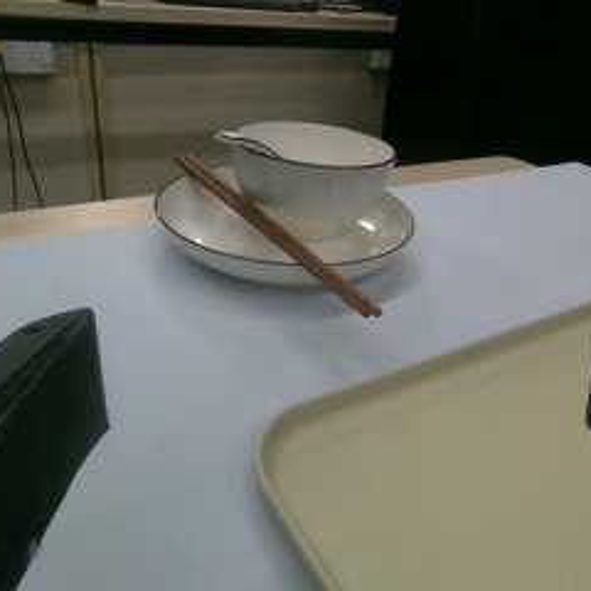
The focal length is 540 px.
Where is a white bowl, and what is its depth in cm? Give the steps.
Location: (321, 185)
Edges: (238, 175), (385, 186)
Apparent size = √((385 − 238)² + (186 − 175)²) = 147 px
True size ≈ 9.9 cm
Depth = focal length × true size / apparent size = 540 × 9.9 / 147 = 36.4 cm
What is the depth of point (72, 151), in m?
1.45
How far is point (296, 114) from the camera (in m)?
1.77
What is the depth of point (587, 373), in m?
0.29
